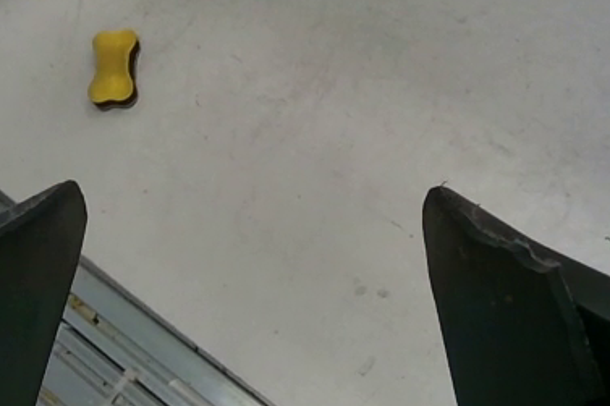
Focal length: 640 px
[INFO] the yellow eraser at (110, 89) offset from the fingertips along pointing direction: 11.2 inches.
[INFO] lateral correction for the yellow eraser at (110, 89): Left.
